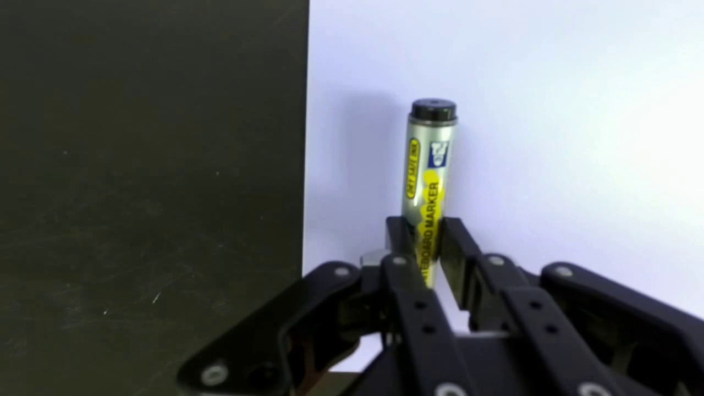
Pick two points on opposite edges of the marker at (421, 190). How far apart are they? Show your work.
Physical size ≈ 1.7 cm
Edge pixels: (403, 188), (445, 194)
Apparent size = sqrt((445 - 403)^2 + (194 - 188)^2) = 42 px
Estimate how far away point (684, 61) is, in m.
0.17
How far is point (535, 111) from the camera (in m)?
0.18
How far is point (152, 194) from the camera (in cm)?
18.8
